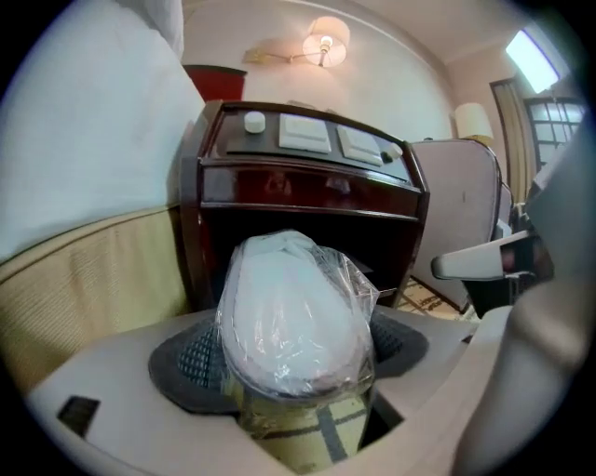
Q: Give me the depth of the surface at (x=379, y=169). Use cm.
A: Roughly 23.9 centimetres.
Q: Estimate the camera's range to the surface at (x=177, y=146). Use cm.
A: It's about 18.1 centimetres away.
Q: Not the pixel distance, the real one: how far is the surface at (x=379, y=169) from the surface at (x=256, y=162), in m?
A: Straight line: 0.229 metres.
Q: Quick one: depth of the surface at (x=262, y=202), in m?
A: It's about 0.205 metres away.
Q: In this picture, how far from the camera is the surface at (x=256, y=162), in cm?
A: Looks like 18.8 centimetres.
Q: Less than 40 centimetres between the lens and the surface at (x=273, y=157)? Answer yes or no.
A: Yes
